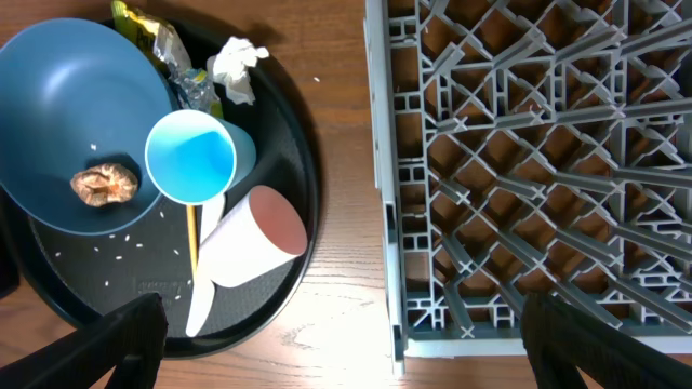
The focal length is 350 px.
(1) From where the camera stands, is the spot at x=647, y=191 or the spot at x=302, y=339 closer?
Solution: spot at x=647, y=191
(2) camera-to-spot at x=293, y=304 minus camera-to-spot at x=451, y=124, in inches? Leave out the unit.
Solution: 2.7
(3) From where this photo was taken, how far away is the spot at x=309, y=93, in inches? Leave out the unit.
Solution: 13.9
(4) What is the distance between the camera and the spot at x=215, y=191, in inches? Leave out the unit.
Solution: 11.8
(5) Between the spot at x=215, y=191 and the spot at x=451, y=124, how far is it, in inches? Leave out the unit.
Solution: 8.5
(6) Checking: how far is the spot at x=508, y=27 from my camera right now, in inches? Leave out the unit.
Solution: 12.4
